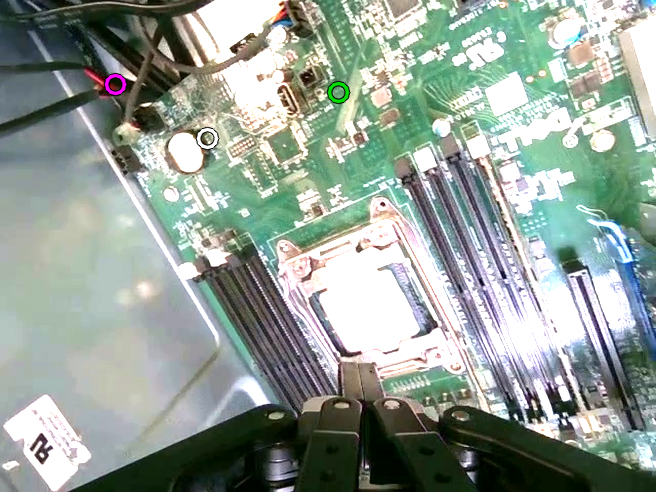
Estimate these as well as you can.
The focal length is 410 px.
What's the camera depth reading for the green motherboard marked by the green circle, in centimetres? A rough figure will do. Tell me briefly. 18 centimeters.
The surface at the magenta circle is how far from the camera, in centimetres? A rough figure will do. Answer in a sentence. That's 19 centimeters.
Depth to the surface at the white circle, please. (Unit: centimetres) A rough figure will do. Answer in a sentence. Its depth is about 21 centimeters.
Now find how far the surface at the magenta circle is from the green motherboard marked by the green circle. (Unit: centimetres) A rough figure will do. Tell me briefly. roughly 11 centimeters
